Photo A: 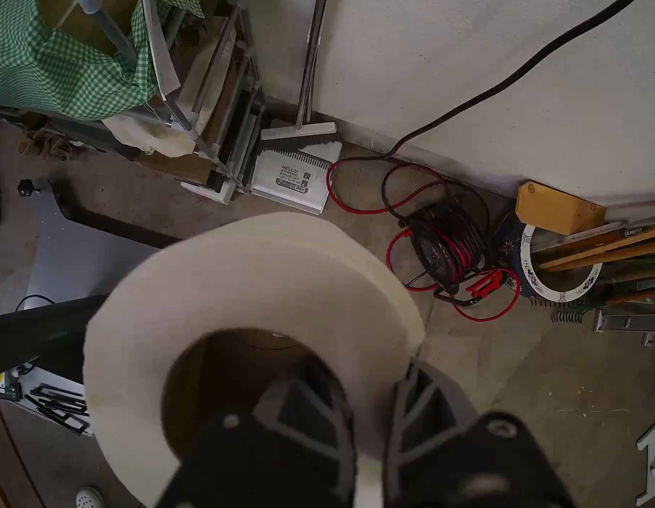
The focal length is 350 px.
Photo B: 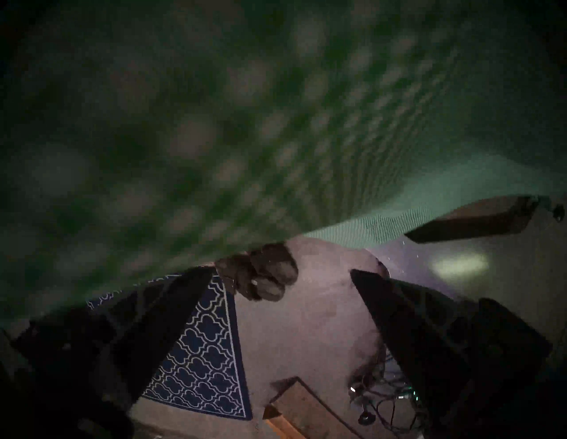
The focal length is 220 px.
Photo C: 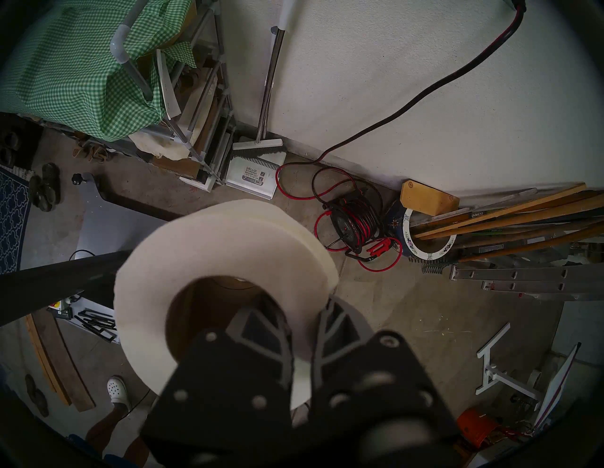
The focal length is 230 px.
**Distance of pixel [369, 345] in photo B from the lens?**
I'd estimate 72.4cm.

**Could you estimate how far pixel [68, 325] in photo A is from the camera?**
Approximately 91.7cm.

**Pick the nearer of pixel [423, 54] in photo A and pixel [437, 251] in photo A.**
Pixel [423, 54] in photo A is nearer the lens.

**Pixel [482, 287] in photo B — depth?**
That's 55.8cm.

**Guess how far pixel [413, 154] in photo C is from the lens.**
Pixel [413, 154] in photo C sits about 89.3cm away.

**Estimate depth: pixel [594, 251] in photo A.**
Depth: 98.7cm.

